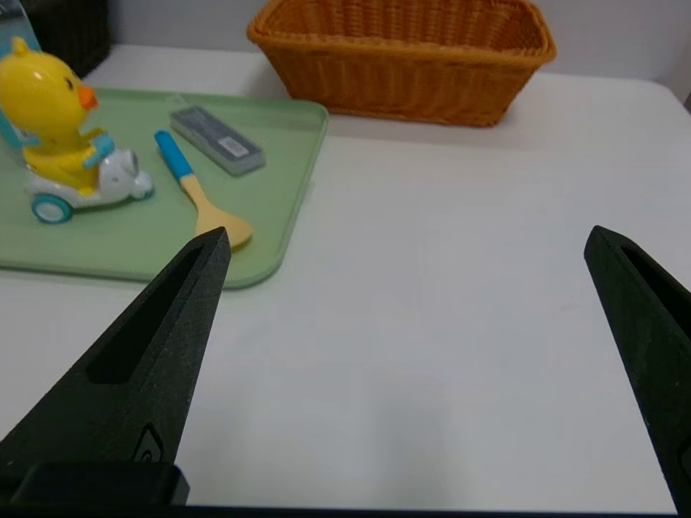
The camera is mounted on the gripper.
- Of the spot at (447, 382) and the tray at (261, 267), which lies nearer to the camera? Answer in a sentence.
- It looks like the spot at (447, 382) is nearer.
- Of the spot at (633, 201) and the spot at (590, 46), which lies nearer to the camera? Answer in a sentence.
- It looks like the spot at (633, 201) is nearer.
- Of the spot at (318, 303) and the spot at (518, 101), which lies nearer to the camera? Answer in a sentence.
- It looks like the spot at (318, 303) is nearer.
